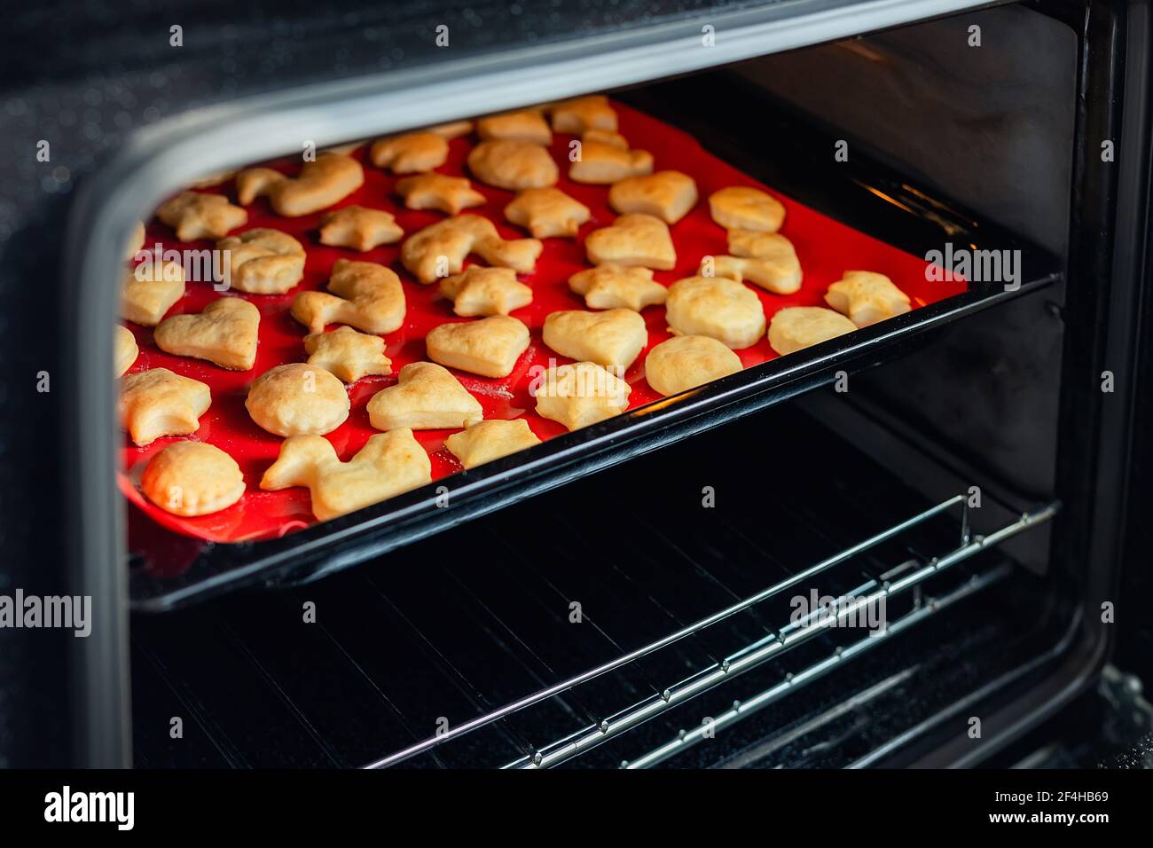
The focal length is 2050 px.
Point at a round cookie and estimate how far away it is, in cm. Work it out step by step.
Pixel: (192, 479)
Edge pixels: (141, 478), (243, 482)
Apparent span = √((243 − 141)² + (482 − 478)²) = 102 px
Physical span ≈ 3.7 cm
Depth = focal length × physical span / apparent span = 2050 × 3.7 / 102 = 74.4 cm
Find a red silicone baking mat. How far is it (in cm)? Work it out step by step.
Pixel: (431, 310)
Edge pixels: (126, 437), (921, 259)
Apparent span = √((921 − 126)² + (437 − 259)²) = 815 px
Physical span ≈ 35.0 cm
Depth = focal length × physical span / apparent span = 2050 × 35.0 / 815 = 88.0 cm
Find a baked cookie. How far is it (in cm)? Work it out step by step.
Pixel: (352, 475)
Edge pixels: (261, 478), (431, 465)
Apparent span = √((431 − 261)² + (478 − 465)²) = 170 px
Physical span ≈ 6.4 cm
Depth = focal length × physical span / apparent span = 2050 × 6.4 / 170 = 77.2 cm
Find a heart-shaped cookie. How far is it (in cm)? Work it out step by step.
Pixel: (215, 333)
Edge pixels: (152, 336), (256, 333)
Apparent span = √((256 − 152)² + (336 − 333)²) = 104 px
Physical span ≈ 4.2 cm
Depth = focal length × physical span / apparent span = 2050 × 4.2 / 104 = 82.8 cm
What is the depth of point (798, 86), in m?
0.923
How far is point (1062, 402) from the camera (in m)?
0.838
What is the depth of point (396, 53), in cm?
59.6
